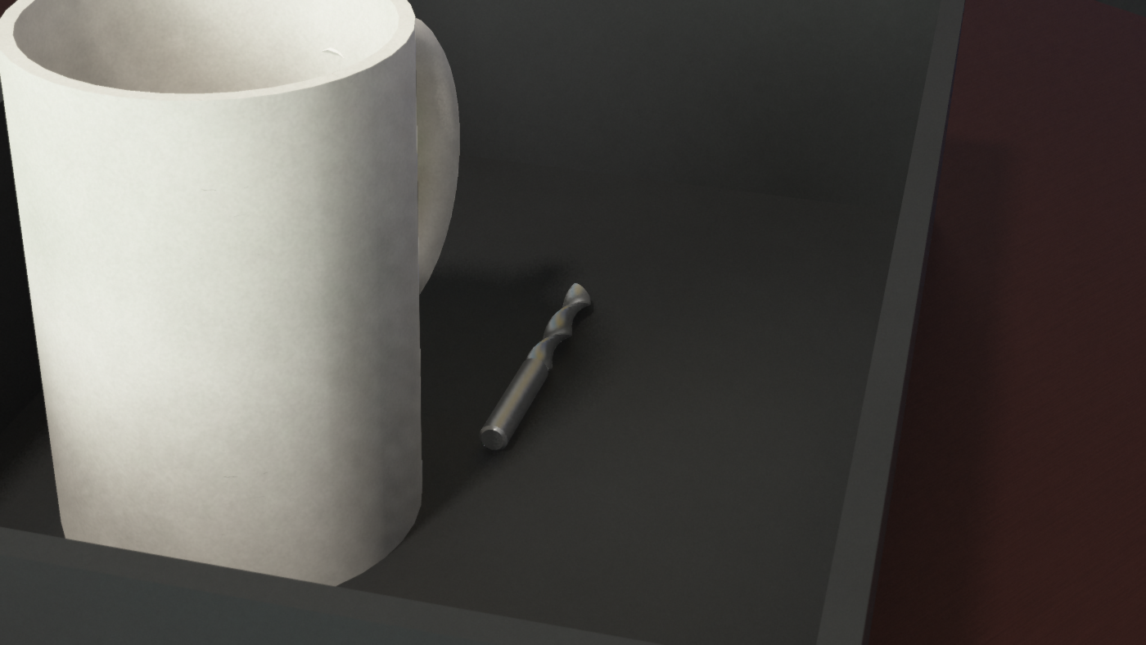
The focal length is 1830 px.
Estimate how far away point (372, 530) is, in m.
0.365
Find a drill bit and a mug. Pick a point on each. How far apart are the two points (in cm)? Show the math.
Drill bit: at (531, 373), depth ≈ 42.3 cm
Mug: at (232, 268), depth ≈ 32.0 cm
Difference in the image plane ≈ 5.4 cm
Depth difference = 42.3 - 32.0 = 10.3 cm
Straight-line distance = sqrt(difference in the image plane^2 + depth difference^2) = sqrt(5.4^2 + 10.3^2) = 11.6 cm
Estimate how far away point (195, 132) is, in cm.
30.7
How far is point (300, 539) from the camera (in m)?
0.353
